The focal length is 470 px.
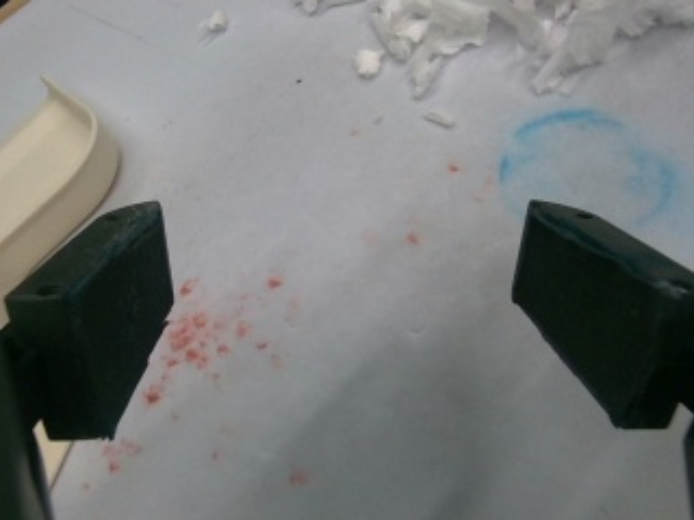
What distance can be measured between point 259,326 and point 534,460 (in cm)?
8.2

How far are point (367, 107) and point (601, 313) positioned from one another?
12.5cm

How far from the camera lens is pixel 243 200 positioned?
173 millimetres

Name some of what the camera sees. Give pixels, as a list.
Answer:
- blue ring stain (584, 163)

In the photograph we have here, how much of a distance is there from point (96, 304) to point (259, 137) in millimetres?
129

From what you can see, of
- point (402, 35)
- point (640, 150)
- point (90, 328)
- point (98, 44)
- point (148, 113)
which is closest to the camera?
point (90, 328)

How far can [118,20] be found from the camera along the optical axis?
27.5cm

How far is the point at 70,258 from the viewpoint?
0.253ft

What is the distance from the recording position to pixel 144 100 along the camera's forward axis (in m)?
0.224

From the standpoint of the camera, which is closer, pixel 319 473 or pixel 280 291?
pixel 319 473

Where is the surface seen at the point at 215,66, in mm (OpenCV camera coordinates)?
(-63, -93, 223)

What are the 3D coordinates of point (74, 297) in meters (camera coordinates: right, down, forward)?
(-0.040, 0.006, 0.067)

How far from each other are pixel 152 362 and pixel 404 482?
0.084 m

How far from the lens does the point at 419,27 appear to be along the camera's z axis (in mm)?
189

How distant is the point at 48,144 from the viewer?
0.727ft

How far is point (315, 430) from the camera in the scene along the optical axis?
0.406 feet

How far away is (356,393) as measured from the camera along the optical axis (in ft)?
0.415

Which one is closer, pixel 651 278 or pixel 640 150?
pixel 651 278
